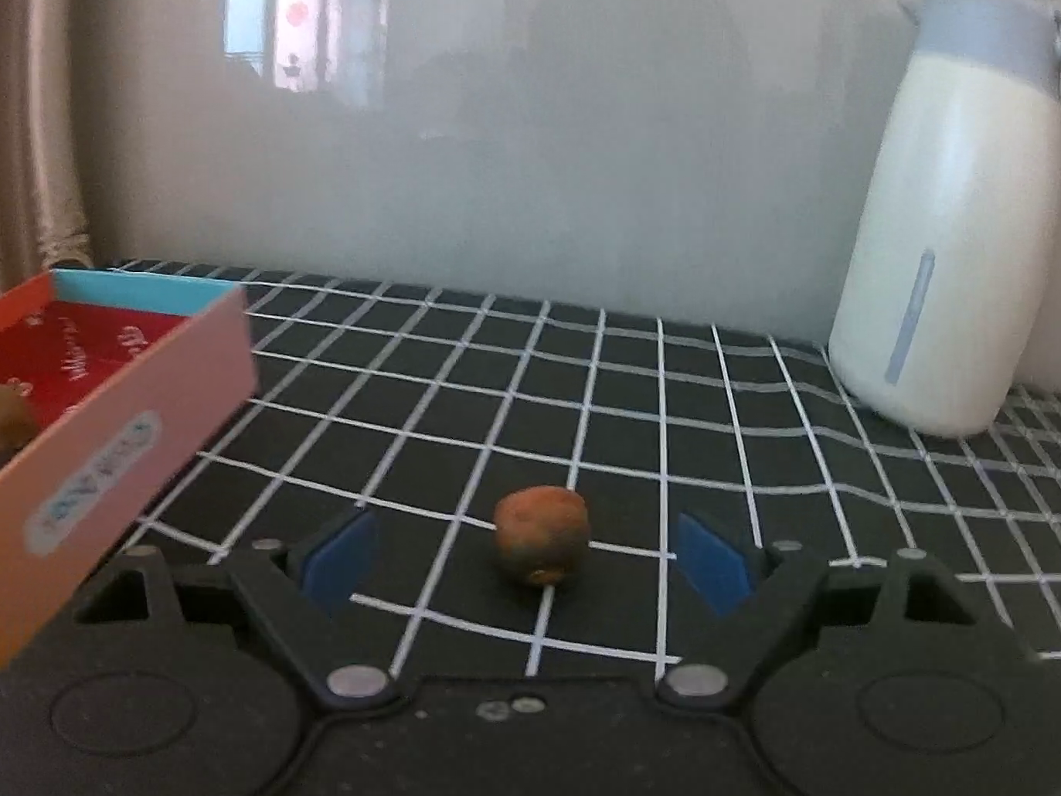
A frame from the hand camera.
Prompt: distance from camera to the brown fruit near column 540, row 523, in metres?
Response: About 0.171 m

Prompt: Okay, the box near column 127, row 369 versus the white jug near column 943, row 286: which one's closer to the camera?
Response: The box

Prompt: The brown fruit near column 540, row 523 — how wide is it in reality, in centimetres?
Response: About 3.0 cm

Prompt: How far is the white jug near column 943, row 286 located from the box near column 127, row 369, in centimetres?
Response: About 36.3 cm

